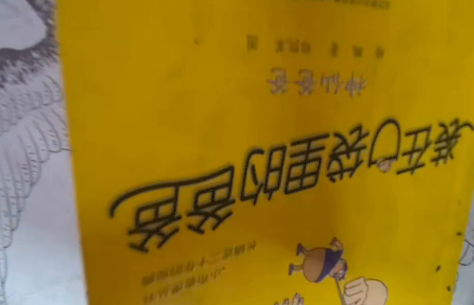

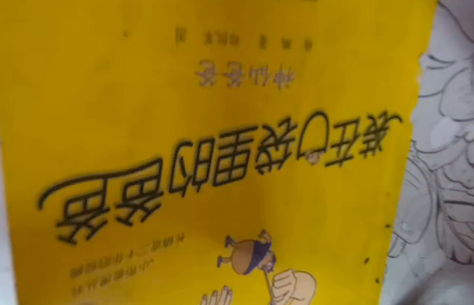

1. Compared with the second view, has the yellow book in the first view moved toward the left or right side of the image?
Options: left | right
right
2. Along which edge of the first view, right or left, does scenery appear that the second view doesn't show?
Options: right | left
left
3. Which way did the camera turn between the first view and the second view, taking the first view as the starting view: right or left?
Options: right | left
right
